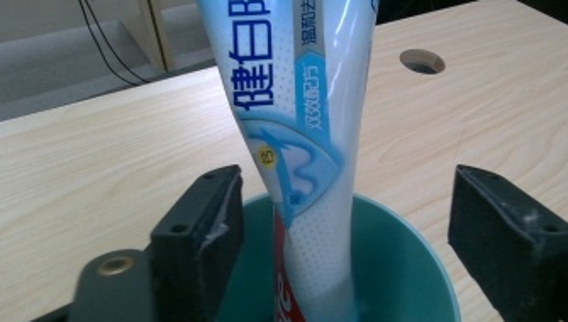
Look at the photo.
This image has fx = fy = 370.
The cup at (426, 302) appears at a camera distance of 120 mm.
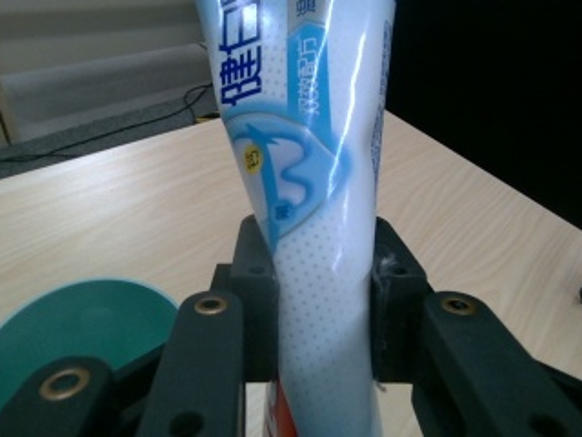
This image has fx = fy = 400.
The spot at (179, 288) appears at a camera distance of 306 mm.
